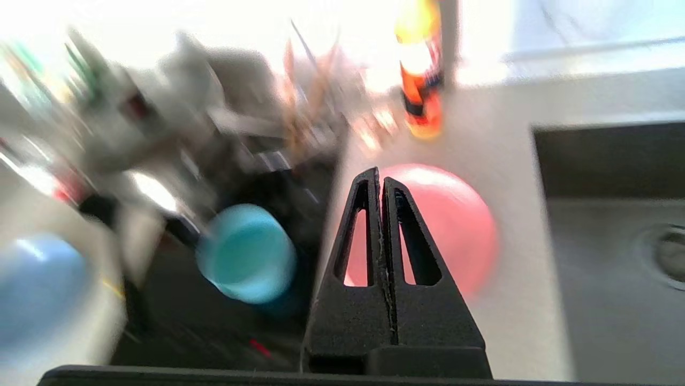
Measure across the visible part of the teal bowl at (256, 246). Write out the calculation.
Actual size ≈ 11.4 cm
Endpoints: (219, 289), (278, 222)
Apparent size = √((278 − 219)² + (289 − 222)²) = 89 px
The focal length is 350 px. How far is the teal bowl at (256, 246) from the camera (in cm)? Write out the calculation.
Depth = focal length × actual size ÷ apparent size = 350 × 11.4 ÷ 89 = 44.8 cm
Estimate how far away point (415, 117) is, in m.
0.511
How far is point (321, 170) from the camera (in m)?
0.555
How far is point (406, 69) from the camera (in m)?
0.443
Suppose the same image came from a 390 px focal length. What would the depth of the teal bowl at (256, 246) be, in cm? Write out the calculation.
Depth = focal length × actual size ÷ apparent size = 390 × 11.4 ÷ 89 = 50.0 cm
